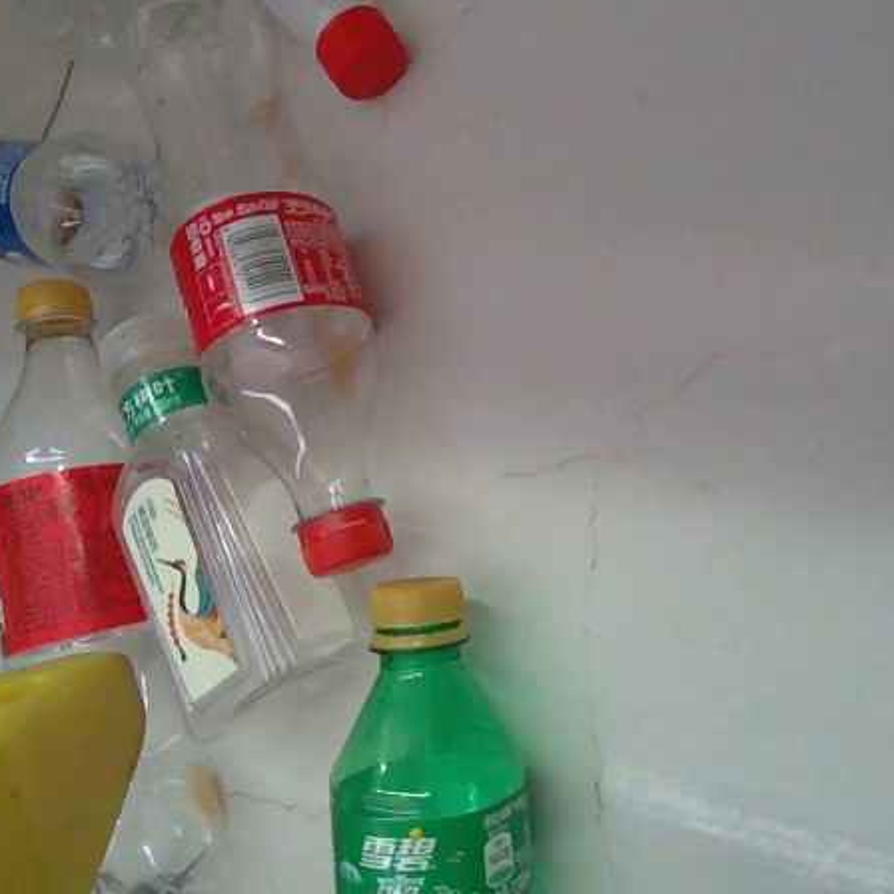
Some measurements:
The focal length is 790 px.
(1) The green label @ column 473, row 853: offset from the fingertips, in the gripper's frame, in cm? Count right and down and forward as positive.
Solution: -1.4, 13.8, 7.2
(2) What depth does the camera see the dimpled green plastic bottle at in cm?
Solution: 22.1
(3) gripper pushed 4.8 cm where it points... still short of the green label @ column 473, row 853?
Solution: yes
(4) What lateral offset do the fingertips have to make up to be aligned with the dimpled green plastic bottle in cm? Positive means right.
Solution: -2.7
